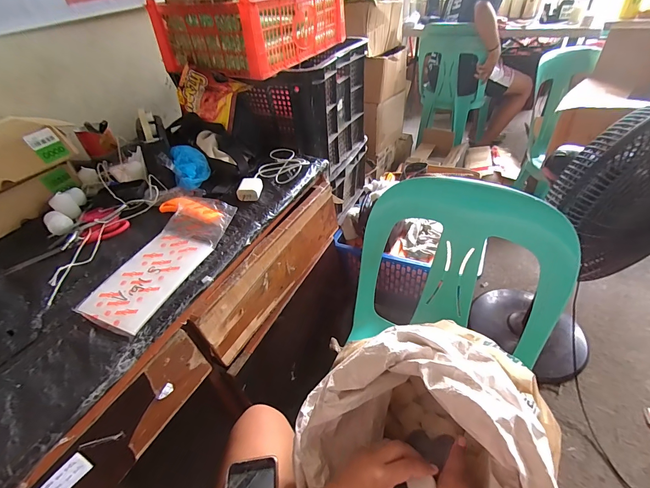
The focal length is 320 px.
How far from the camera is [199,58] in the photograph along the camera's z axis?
0.77 meters

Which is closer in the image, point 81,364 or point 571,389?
point 81,364

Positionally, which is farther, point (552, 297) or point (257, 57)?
point (257, 57)

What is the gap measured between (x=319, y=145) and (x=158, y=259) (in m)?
0.49

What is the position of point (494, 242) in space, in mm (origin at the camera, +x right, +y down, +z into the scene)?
(792, -8, 1519)

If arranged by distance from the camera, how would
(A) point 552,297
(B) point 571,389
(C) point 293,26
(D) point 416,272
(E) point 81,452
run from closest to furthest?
(E) point 81,452 < (A) point 552,297 < (C) point 293,26 < (D) point 416,272 < (B) point 571,389

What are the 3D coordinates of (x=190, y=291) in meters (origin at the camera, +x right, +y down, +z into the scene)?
(-0.205, 0.072, 0.488)

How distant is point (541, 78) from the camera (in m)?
1.23

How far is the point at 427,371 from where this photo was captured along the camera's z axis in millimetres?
426

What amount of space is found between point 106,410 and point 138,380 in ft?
0.15

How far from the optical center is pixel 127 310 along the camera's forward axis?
18.12 inches

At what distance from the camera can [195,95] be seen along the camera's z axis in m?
0.79

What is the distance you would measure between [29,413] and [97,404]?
66 mm

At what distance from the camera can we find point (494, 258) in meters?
1.50

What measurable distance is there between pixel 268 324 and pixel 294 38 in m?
0.68

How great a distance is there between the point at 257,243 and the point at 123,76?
0.78 m

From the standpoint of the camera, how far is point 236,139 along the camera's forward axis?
774mm

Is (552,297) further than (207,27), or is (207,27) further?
(207,27)

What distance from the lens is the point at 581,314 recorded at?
4.144 feet

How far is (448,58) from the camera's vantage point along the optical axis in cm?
175.1

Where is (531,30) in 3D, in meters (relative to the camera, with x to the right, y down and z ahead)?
(1.186, -1.228, 1.852)

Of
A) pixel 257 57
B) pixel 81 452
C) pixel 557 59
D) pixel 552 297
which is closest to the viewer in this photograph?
pixel 81 452

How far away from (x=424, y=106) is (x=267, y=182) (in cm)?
170.8
